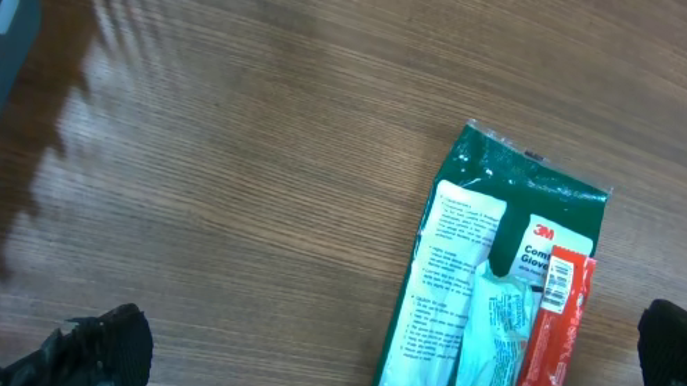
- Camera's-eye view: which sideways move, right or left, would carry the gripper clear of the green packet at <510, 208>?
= left
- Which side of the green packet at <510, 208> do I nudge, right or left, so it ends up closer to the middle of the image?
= right
